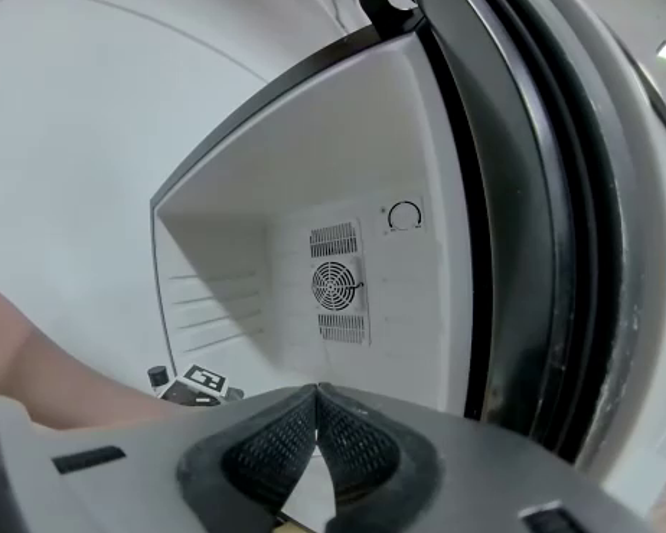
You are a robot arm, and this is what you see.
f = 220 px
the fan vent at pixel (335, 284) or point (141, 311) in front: the fan vent at pixel (335, 284)
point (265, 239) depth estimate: 42 centimetres
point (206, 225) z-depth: 32 centimetres
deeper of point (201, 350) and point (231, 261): point (231, 261)
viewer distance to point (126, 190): 42 centimetres
